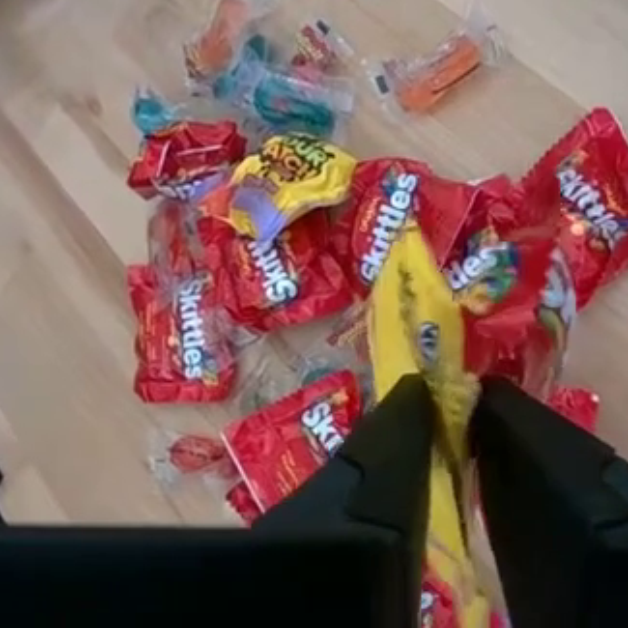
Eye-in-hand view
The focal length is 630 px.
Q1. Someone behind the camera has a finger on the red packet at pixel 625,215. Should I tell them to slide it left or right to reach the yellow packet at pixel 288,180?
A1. Left

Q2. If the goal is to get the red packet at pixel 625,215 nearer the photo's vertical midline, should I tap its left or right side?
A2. Right

